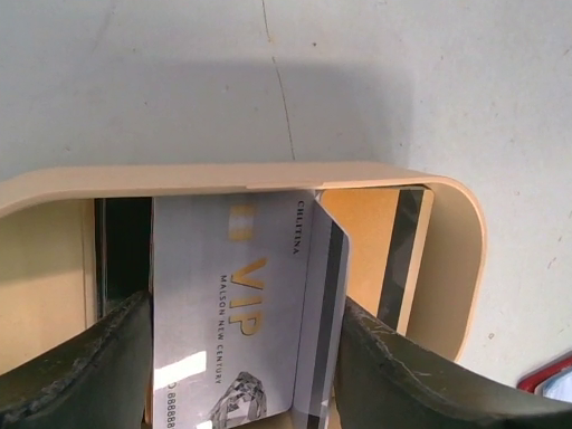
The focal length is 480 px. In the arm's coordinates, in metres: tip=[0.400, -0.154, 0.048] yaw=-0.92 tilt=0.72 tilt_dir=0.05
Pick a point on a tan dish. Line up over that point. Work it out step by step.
Tan dish: pixel (3, 303)
Spot straight below the gripper: (236, 298)
Gap right in the picture ~ -0.066 m
Gap up in the picture ~ 0.000 m
Picture right, in the arm's axes = (cos(yaw), sin(yaw)) = (cos(-0.92), sin(-0.92)) = (0.606, -0.796)
Picture up, in the arm's axes = (-sin(yaw), cos(yaw)) = (0.796, 0.606)
Move = gap right * picture right + gap up * picture up = -0.066 * (0.606, -0.796) + 0.000 * (0.796, 0.606) = (-0.040, 0.053) m
New position = tip + move = (0.400, -0.154) + (-0.040, 0.053) = (0.360, -0.101) m
Distance to move = sqrt((-0.040)**2 + 0.053**2) = 0.066 m
Lined up to begin with (within 0.02 m)? 0.066 >= 0.02, so no
